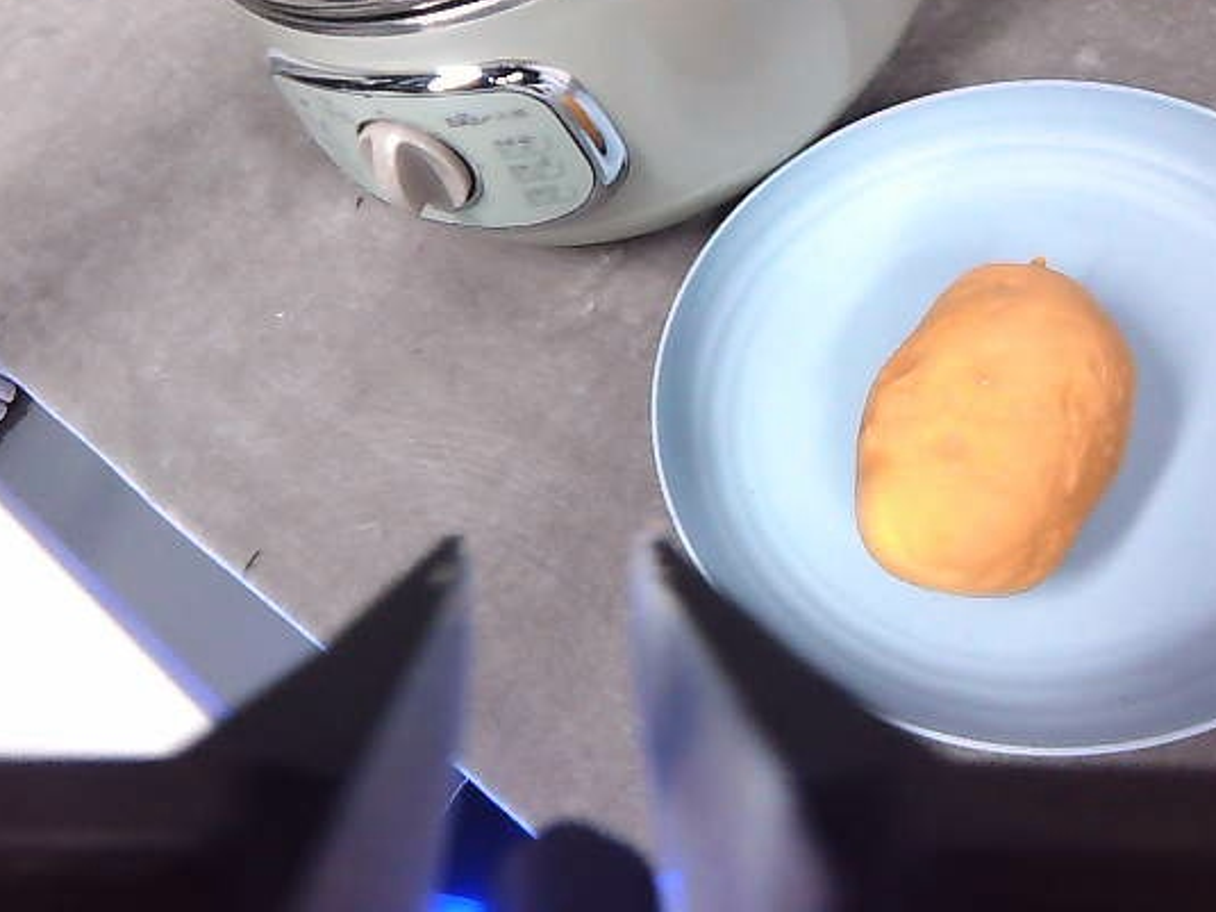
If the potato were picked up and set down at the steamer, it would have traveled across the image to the left.
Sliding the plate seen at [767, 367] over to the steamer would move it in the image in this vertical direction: up.
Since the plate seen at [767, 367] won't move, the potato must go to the left in the image to meet it.
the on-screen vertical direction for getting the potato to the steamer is up
